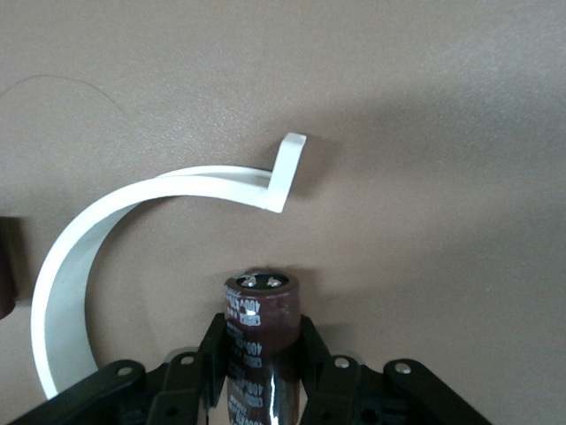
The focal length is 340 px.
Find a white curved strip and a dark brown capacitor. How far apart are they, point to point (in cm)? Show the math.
White curved strip: at (88, 238), depth ~ 14.2 cm
Dark brown capacitor: at (262, 305), depth ~ 12.6 cm
Gap across the image ~ 7.7 cm
Depth gap = 14.2 - 12.6 = 1.6 cm
Straight-line distance = sqrt(gap across the image**2 + depth gap**2) = sqrt(7.7**2 + 1.6**2) = 7.9 cm
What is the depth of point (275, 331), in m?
0.128
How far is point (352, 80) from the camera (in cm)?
13.2
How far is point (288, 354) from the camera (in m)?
0.132
